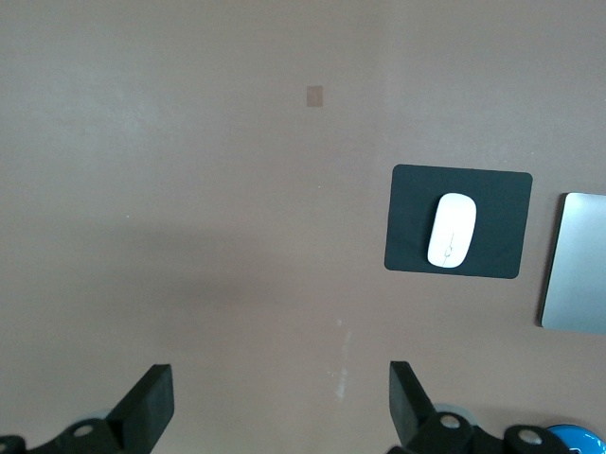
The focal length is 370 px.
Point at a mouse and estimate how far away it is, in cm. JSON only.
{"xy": [455, 213], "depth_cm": 53.5}
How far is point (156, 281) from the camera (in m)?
0.591
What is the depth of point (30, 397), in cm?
63.2
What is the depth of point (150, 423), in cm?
12.9
